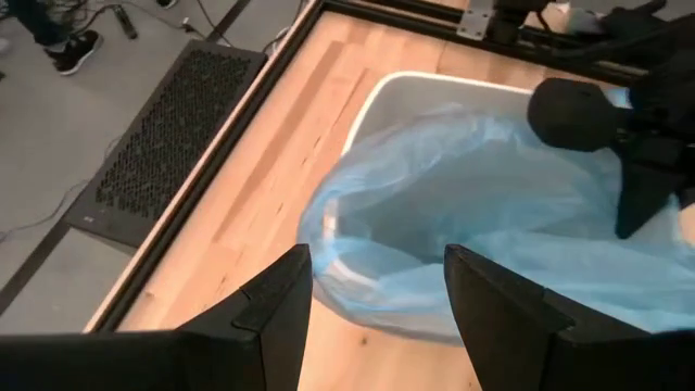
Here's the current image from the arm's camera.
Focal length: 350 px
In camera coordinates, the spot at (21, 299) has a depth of 125.8 centimetres.
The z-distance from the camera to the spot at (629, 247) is 23.1 centimetres.
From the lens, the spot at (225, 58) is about 96.2 centimetres away.
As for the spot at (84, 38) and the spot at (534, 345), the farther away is the spot at (84, 38).
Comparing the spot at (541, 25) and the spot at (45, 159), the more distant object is the spot at (45, 159).
